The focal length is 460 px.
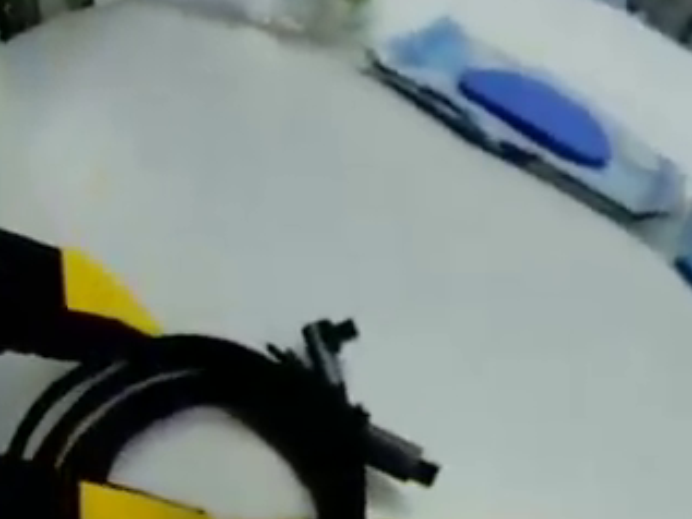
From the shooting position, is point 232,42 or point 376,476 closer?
point 376,476

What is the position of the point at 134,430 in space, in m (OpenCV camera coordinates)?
(-0.065, 0.051, 0.124)

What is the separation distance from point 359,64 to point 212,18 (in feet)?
0.52

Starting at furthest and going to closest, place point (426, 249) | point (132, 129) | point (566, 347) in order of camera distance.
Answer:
point (132, 129)
point (426, 249)
point (566, 347)

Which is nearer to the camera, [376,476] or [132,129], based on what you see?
[376,476]

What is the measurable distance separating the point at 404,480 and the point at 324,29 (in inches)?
12.40

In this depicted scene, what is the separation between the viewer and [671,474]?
5.21 inches

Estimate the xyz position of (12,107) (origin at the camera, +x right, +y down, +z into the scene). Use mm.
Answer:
(-232, -117, 253)

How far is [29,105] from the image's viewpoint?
254mm

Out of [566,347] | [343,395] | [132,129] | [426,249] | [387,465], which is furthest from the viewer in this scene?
[132,129]

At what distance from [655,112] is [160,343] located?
1.503 feet

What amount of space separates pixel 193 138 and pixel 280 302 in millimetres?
117

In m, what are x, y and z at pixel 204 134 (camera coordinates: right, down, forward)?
(-0.074, -0.069, 0.233)

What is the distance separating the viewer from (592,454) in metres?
0.14

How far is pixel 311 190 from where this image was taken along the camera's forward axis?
20.8cm

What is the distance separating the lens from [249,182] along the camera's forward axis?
8.23 inches

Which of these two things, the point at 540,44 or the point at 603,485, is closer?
the point at 603,485

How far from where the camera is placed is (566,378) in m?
0.16

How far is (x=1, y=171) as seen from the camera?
0.21 m

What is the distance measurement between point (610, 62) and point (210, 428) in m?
0.54

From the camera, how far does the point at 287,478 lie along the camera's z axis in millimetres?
124

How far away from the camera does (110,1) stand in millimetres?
414
